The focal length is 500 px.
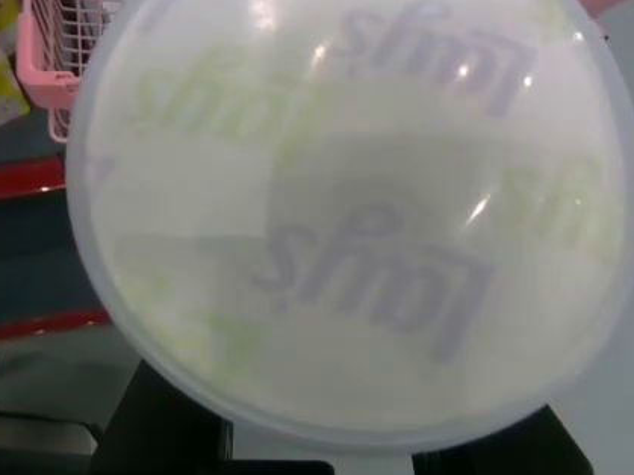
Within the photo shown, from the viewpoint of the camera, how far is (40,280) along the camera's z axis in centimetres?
90.2

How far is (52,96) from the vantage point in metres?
0.365

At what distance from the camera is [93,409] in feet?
3.069

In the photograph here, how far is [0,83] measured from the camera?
21.24 inches

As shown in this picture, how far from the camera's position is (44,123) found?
591 mm

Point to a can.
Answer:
[356, 200]

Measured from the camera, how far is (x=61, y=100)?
1.216 feet

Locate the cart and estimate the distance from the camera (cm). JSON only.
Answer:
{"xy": [53, 50], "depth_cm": 43.0}

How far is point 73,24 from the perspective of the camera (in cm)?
50.4

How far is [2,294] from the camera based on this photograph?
34.71 inches
